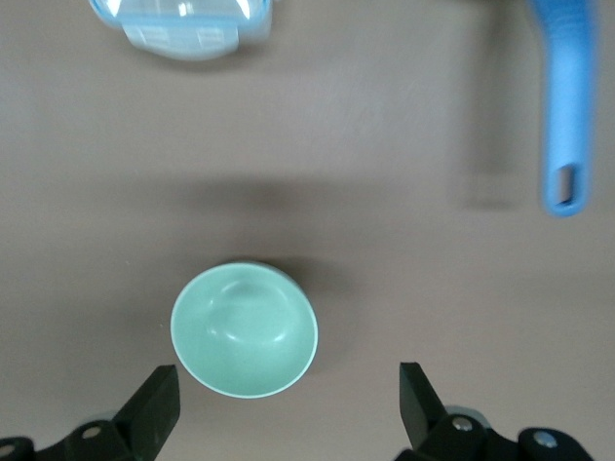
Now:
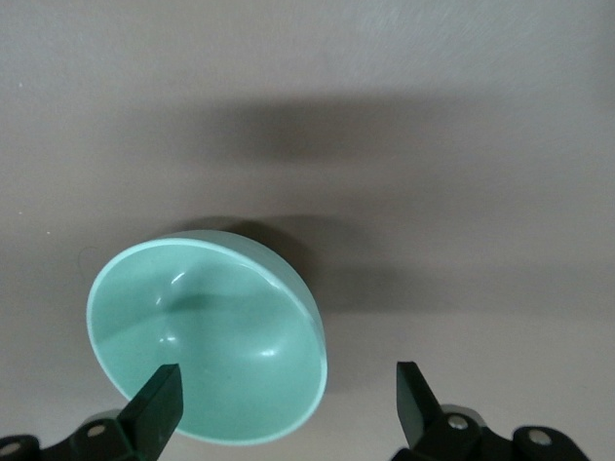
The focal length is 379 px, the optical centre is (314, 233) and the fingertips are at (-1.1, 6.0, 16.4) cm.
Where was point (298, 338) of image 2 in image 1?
[298, 329]
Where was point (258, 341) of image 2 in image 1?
[271, 332]
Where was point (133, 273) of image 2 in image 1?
[198, 287]
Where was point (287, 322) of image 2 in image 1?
[291, 318]
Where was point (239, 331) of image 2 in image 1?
[259, 325]
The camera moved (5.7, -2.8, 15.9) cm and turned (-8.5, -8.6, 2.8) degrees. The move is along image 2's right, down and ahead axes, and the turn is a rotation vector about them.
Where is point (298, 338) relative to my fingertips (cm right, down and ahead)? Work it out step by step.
In image 1: (298, 329)
Lens distortion: small
Corrected for the turn = (298, 329) rotated by (8.5, 8.6, -2.8) degrees = (358, 270)
Parallax in y = 270 - 338 = -68 px
Pixels from centre = 270 - 233 = 37 px
Depth = (focal length × move down - pixels from centre × move ahead) / parallax = (379 × (-2.8) - 37 × 15.9) / (-68) = (-1061.2 - 588.3) / (-68) = -1649.5 / (-68) = 24.3 cm
Right of the camera = (x - centre x) × depth / focal length = (298 - 314) × 24.3 / 379 = -1.0 cm
Down from the camera = (y - centre y) × depth / focal length = (338 - 233) × 24.3 / 379 = 6.7 cm
From the fingertips = (right, down, depth) - fingertips = (-1.0, 6.7, 24.3) - (-1.1, 6.0, 16.4) = (0.1, 0.7, 7.9) cm
Between the fingers? no
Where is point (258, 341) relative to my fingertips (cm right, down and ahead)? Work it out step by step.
In image 1: (271, 332)
Lens distortion: small
Corrected for the turn = (271, 332) rotated by (8.5, 8.6, -2.8) degrees = (332, 274)
Parallax in x = 332 - 258 = 74 px
Pixels from centre = 332 - 314 = 18 px
Depth = (focal length × move right - pixels from centre × move ahead) / parallax = (379 × 5.7 - 18 × 15.9) / 74 = (2160.3 - 286.2) / 74 = 1874.1 / 74 = 25.3 cm
Right of the camera = (x - centre x) × depth / focal length = (258 - 314) × 25.3 / 379 = -3.7 cm
Down from the camera = (y - centre y) × depth / focal length = (341 - 233) × 25.3 / 379 = 7.2 cm
From the fingertips = (right, down, depth) - fingertips = (-3.7, 7.2, 25.3) - (-1.1, 6.0, 16.4) = (-2.6, 1.2, 8.9) cm
Between the fingers? no
